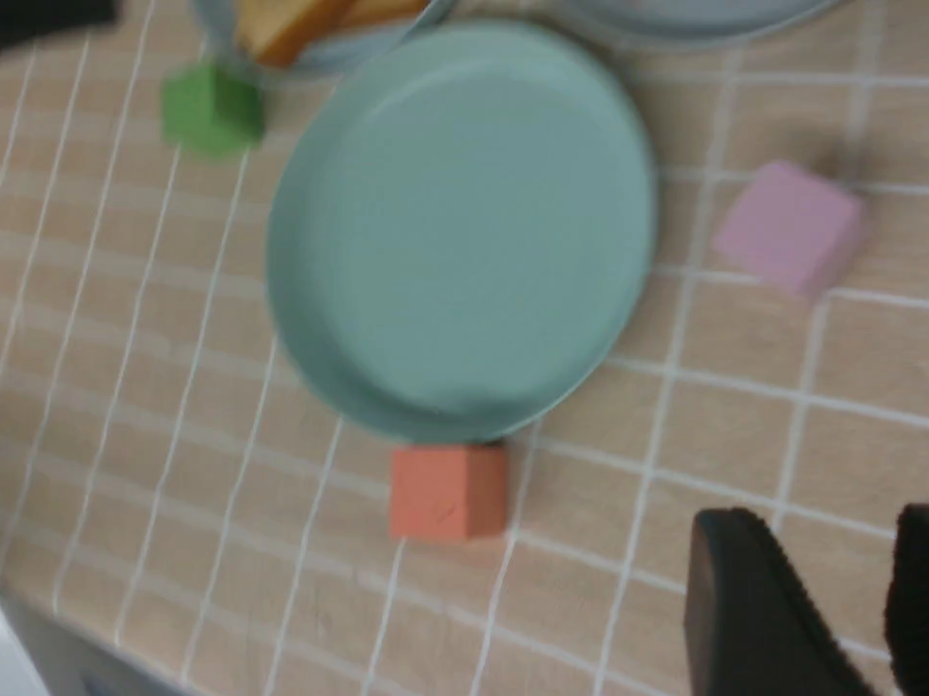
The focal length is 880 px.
Carrying the orange-red block at pixel <451, 479> to the pink cube at pixel <791, 235> means a horizontal move to the right in the frame.
In the photo, the green block at pixel <210, 102> appears, relative to the orange-red block at pixel <451, 479>, more to the left.
the depth move for the pink cube at pixel <791, 235> to reach the green block at pixel <210, 102>, relative to the camera, is farther
